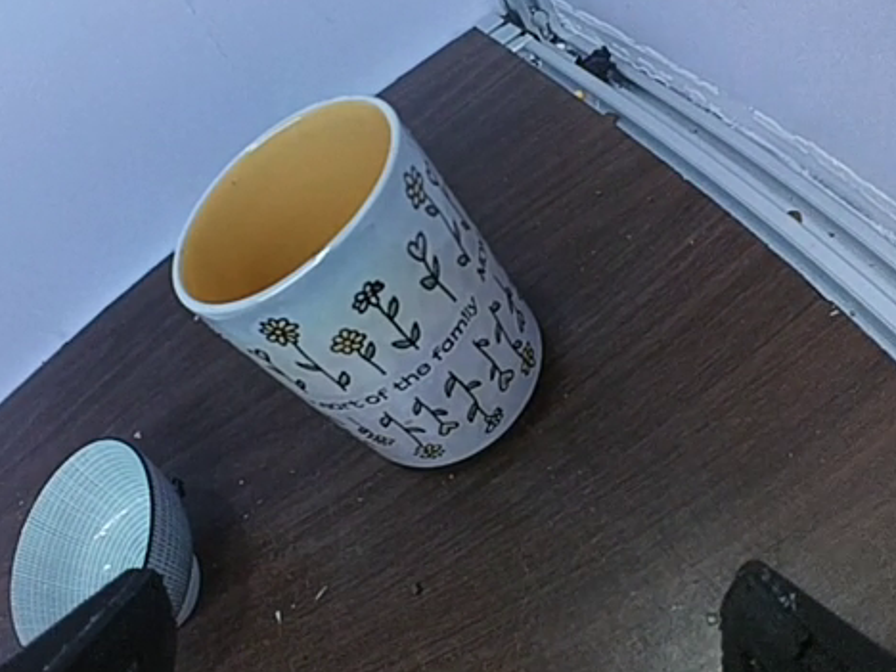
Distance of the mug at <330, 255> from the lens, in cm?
Close to 16.5 cm.

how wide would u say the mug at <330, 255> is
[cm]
About 7.9 cm across.

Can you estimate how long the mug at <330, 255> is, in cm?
About 13.6 cm.

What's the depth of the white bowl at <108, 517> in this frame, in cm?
It's roughly 28.3 cm from the lens.

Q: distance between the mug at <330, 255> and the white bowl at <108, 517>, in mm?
223 mm or so.

